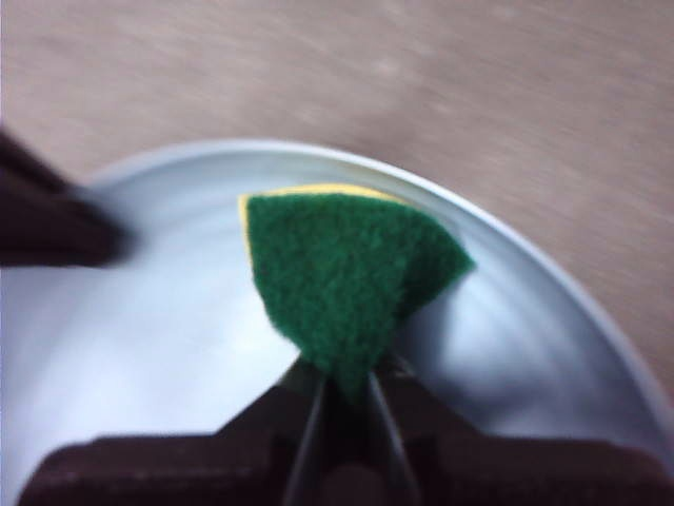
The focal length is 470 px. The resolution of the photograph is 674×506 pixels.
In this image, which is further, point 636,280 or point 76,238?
point 636,280

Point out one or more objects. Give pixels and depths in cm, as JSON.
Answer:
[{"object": "plate", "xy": [159, 337], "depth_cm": 17.7}]

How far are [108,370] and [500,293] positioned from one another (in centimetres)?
14.1

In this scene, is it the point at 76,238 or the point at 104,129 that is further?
the point at 104,129

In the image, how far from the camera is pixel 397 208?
11.3 cm

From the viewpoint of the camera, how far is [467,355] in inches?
5.91

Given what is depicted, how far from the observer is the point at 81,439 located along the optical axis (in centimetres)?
16.8

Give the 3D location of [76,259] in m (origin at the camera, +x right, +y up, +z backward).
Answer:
(-0.088, -0.003, -0.157)

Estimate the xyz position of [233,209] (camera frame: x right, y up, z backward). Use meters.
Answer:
(-0.040, 0.015, -0.171)

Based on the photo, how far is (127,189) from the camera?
0.164 metres

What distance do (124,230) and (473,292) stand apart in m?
0.123

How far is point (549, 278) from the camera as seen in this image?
0.481ft

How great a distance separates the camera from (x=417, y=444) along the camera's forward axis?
6.6cm

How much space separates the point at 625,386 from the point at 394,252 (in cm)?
8.7

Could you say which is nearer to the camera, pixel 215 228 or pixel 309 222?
pixel 309 222

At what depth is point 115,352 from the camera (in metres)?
0.176

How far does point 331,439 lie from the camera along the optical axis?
10.9cm

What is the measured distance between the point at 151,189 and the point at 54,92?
39.4cm
